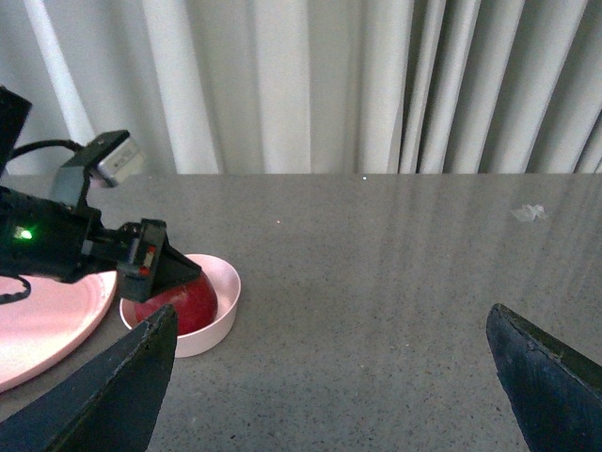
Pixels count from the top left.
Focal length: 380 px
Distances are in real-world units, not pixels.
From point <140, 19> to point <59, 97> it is 20.2cm.
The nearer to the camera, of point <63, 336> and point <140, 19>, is point <63, 336>.
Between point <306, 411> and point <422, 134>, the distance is 53.4cm.
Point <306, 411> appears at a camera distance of 32.0cm.
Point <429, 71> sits 59.4cm from the camera.
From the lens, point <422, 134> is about 67.9cm away.
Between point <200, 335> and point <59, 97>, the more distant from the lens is point <59, 97>.
